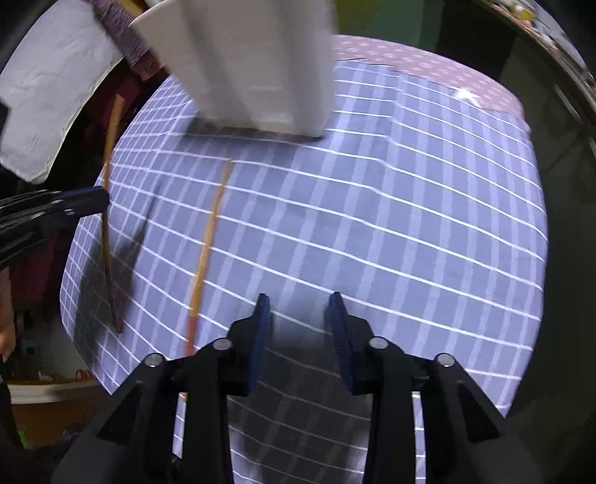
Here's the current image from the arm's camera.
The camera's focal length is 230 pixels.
the camera and the point at (x=240, y=377) more than 10 cm apart? Answer: no
Is it the point at (x=376, y=117) or the point at (x=370, y=278) that's closer to the camera? Answer: point at (x=370, y=278)
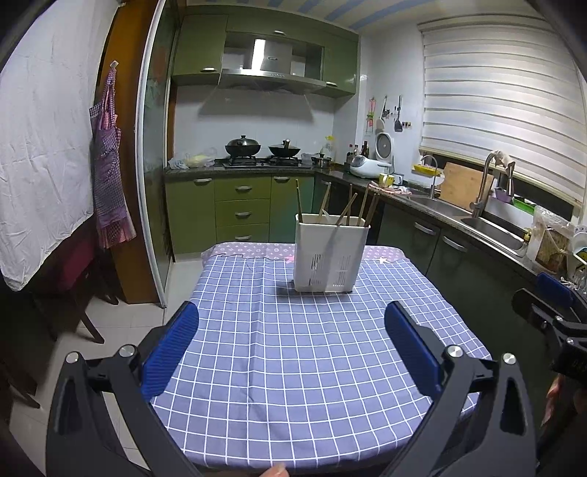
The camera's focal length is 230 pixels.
the camera and the point at (x=152, y=112) more than 200 cm apart? Answer: no
Is it the point at (x=178, y=108) or the point at (x=176, y=358) that's closer to the camera? Answer: point at (x=176, y=358)
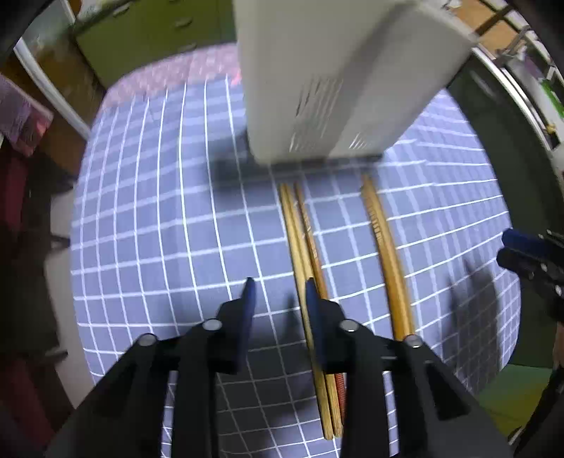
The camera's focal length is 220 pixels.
the camera and the point at (x=305, y=260) more than 10 cm apart? Answer: yes
Is it the point at (x=154, y=115) or the point at (x=239, y=235) that's closer to the camera? Answer: point at (x=239, y=235)
